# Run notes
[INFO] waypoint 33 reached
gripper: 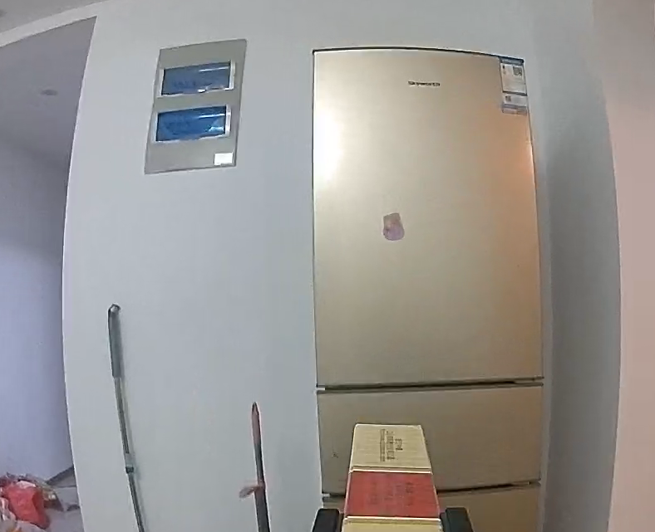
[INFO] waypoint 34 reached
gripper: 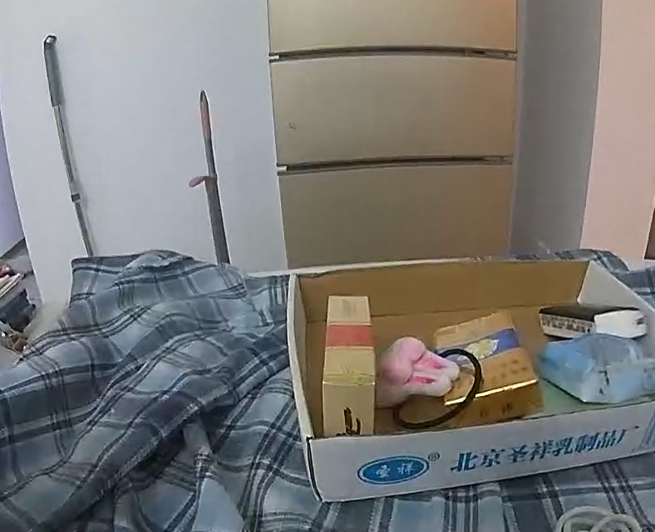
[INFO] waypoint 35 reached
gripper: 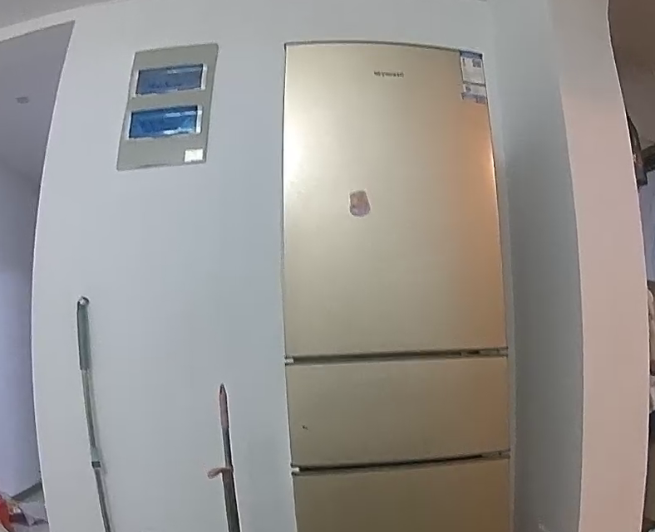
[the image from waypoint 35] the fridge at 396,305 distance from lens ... 3.7 ft.
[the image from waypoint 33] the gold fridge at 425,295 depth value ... 3.6 ft.
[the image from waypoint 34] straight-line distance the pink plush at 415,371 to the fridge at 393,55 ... 2.9 ft.
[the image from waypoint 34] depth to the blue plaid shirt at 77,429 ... 0.8 ft.
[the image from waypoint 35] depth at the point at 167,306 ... 5.3 ft.
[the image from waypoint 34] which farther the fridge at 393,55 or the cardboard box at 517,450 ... The fridge.
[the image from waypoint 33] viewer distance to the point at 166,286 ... 5.3 ft.
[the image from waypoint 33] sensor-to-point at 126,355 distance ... 5.3 ft.
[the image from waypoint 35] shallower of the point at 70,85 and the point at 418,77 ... The point at 418,77.
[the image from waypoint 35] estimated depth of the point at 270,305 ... 5.3 ft.
